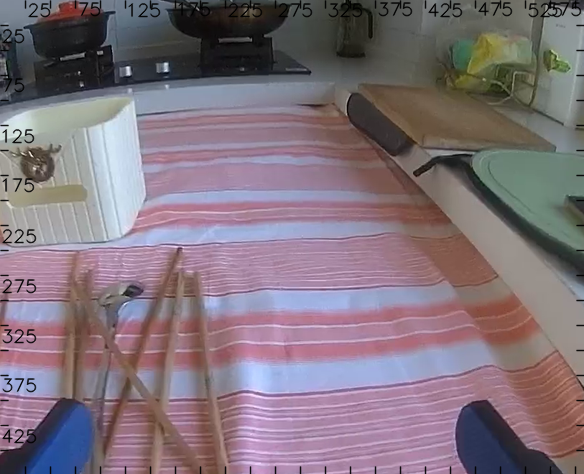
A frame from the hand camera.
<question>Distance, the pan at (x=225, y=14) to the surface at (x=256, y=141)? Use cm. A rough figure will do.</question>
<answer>Straight line: 44 cm.</answer>
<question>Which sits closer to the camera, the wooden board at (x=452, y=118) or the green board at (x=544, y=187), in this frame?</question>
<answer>The closer one is the green board.</answer>
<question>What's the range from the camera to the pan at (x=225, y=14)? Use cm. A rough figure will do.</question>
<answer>Its depth is about 91 cm.</answer>
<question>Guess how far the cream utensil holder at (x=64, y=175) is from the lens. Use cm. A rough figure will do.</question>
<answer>38 cm.</answer>
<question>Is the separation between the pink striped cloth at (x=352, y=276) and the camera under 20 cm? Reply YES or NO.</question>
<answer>NO</answer>
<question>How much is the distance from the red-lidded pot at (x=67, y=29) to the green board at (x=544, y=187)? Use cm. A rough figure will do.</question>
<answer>roughly 105 cm</answer>
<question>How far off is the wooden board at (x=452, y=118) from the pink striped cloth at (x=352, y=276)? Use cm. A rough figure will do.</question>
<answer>Approximately 34 cm.</answer>
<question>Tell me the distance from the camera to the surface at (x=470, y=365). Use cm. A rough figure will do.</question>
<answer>Roughly 29 cm from the viewpoint.</answer>
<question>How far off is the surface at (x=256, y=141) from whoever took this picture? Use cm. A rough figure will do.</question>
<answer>Somewhere near 68 cm.</answer>
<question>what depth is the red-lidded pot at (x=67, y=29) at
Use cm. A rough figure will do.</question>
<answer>I'd say 90 cm.</answer>
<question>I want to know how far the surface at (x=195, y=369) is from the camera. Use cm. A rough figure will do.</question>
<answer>I'd say 29 cm.</answer>
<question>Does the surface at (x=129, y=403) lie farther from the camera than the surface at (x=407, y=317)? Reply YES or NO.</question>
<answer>NO</answer>
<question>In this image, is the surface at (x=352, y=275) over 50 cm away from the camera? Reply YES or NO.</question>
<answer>NO</answer>
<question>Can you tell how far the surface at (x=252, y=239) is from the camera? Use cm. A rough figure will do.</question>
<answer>43 cm, roughly.</answer>
